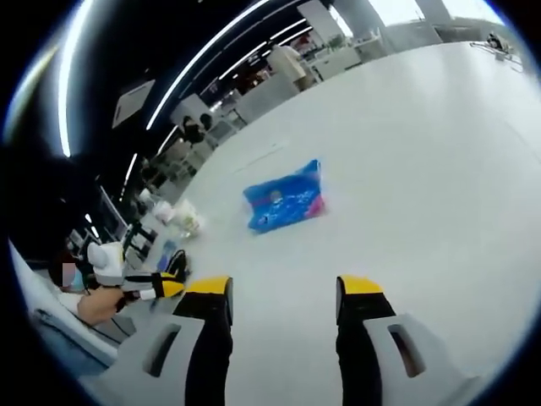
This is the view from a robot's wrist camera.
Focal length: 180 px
range delta the spot at pixel [349, 82] minus the spot at pixel [291, 317]	39 cm
range delta the spot at pixel [377, 202] minus the spot at pixel [378, 276]	5 cm
range delta the spot at pixel [292, 141] minus the spot at pixel [285, 166]	7 cm
